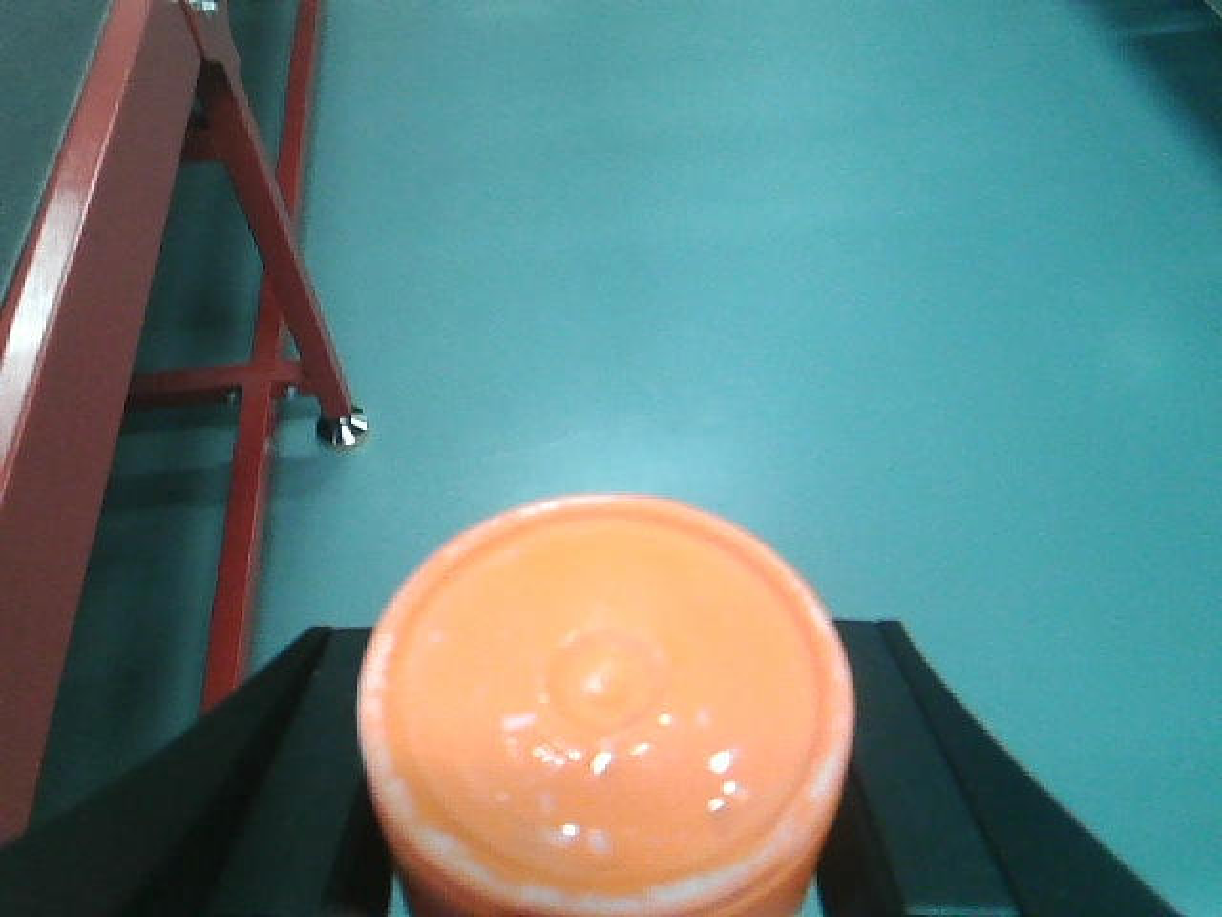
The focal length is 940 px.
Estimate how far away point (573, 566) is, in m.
0.115
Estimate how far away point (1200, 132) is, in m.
1.781
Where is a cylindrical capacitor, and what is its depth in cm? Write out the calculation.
Position in the image: (608, 698)
Edge pixels: (358, 705), (854, 705)
Span in pixels = 854 - 358 = 496 px
True span ≈ 5.5 cm
Depth = focal length * true span / span in pixels = 940 * 5.5 / 496 = 10.4 cm
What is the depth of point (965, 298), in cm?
153.7
